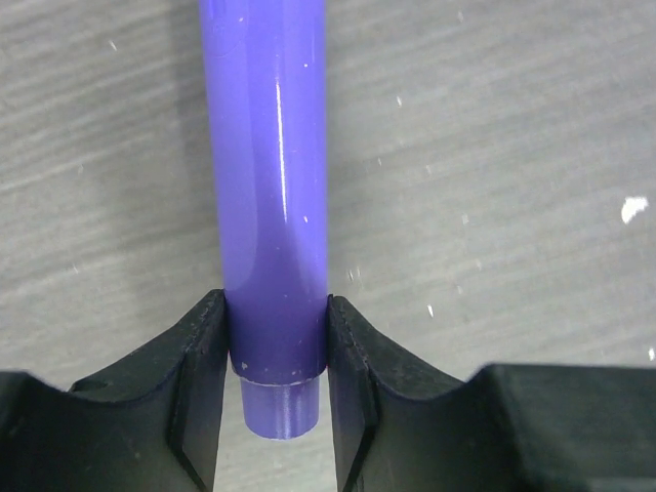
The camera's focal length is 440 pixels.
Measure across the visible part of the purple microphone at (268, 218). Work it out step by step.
True size: about 3.0 cm
Edge pixels: (219, 219), (326, 218)
Apparent size = sqrt((326 - 219)^2 + (219 - 218)^2) = 107 px
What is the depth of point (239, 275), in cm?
12.3
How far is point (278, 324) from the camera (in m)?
0.12
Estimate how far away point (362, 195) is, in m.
0.16
